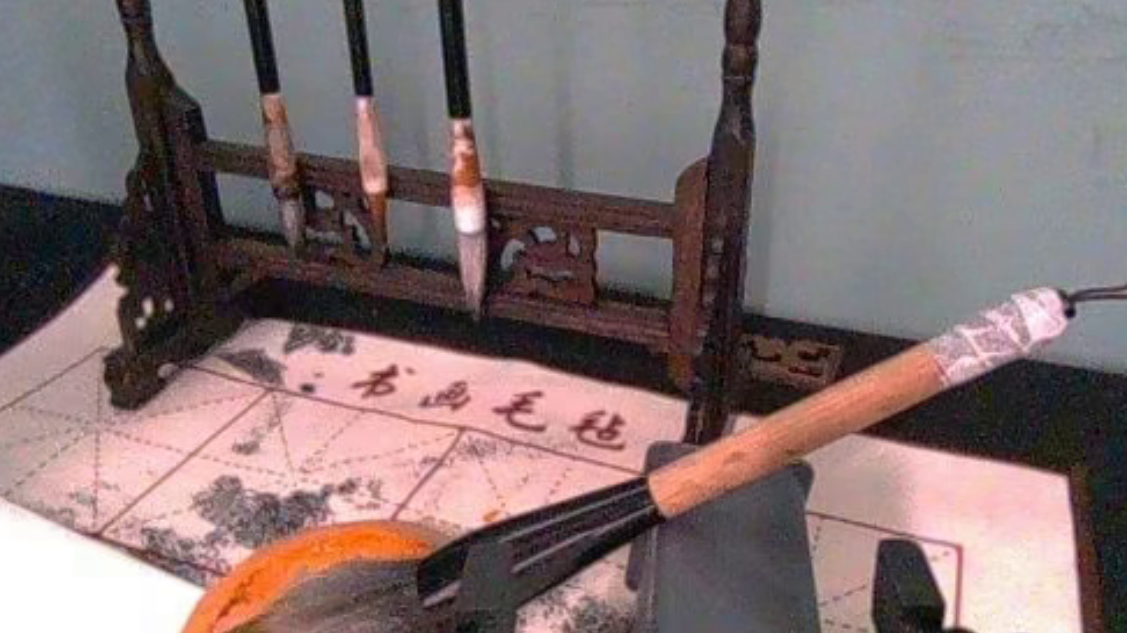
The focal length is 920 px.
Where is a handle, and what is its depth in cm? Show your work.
Pixel: (1026, 321)
Edge pixels: (654, 503), (1063, 304)
Span in the image = √((1063 - 654)² + (503 - 304)²) = 455 px
True span ≈ 11.6 cm
Distance from the camera = focal length × true span / span in the image = 920 × 11.6 / 455 = 23.5 cm
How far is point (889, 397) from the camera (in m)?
0.231
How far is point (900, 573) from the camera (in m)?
0.154
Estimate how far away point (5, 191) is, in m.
0.622
